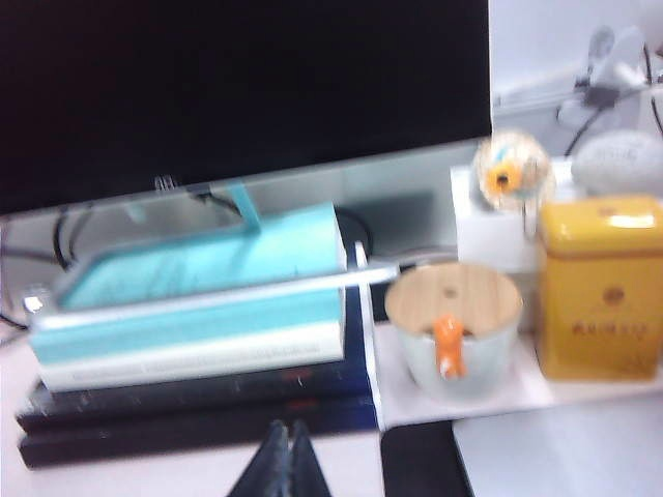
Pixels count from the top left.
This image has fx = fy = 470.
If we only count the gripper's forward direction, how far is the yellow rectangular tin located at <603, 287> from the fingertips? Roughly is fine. 21 cm forward.
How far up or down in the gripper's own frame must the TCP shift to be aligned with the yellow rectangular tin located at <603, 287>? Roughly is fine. Move 12 cm down.
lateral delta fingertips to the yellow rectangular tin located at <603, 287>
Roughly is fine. I'd say 19 cm right.
